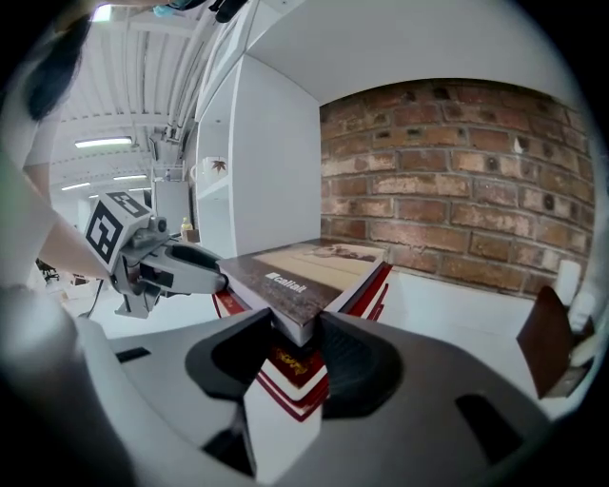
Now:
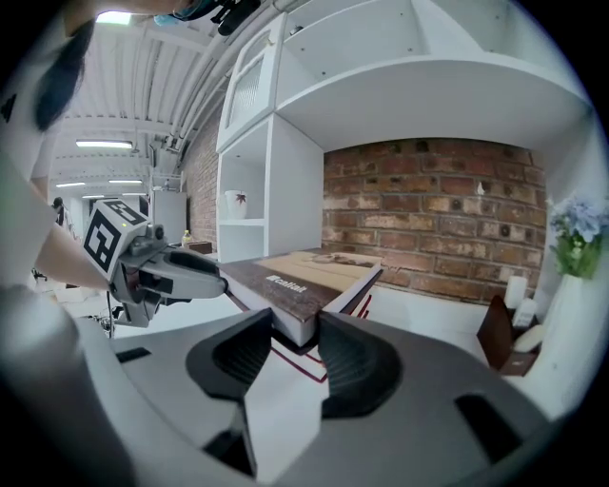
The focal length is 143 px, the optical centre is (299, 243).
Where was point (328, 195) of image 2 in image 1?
[329, 158]
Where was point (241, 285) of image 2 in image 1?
on the gripper
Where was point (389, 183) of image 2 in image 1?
[406, 136]
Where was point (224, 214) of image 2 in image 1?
[201, 186]
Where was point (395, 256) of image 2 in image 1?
[419, 231]
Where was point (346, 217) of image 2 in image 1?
[353, 183]
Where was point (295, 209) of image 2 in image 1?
[277, 165]
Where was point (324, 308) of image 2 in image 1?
on the gripper
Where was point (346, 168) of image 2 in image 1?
[350, 124]
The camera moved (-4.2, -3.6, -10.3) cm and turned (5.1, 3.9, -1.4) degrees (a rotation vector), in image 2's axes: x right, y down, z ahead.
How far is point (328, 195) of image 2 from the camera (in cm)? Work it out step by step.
Same point in image 1: (329, 158)
Lens distortion: too large to triangulate
Estimated depth ≈ 52.1 cm
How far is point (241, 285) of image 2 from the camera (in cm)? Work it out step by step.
Same point in image 1: it moves with the camera, so can't triangulate
Estimated depth ≈ 12.7 cm
